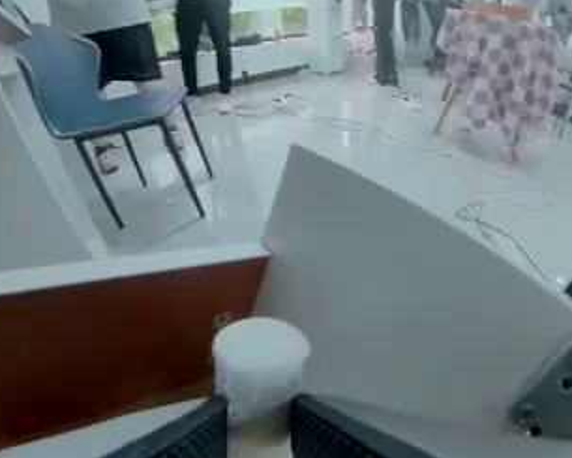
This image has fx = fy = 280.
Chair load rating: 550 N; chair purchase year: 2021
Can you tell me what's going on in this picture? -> A gripper's dark jaws are around a whitish cylindrical object beside pale and reddish-brown panels, with a chair, a cloth-covered table, cables and several people standing on a shiny floor beyond.
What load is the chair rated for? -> 550 N
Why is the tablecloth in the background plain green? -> It isn't plain green; it has a pinkish and white checked pattern.
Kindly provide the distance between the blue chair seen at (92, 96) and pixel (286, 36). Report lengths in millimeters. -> ~2819 mm
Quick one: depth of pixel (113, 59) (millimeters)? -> ~1174 mm
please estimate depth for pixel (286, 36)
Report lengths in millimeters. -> ~3037 mm
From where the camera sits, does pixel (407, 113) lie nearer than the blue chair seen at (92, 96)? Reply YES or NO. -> NO
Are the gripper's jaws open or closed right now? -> Partly open, around an object
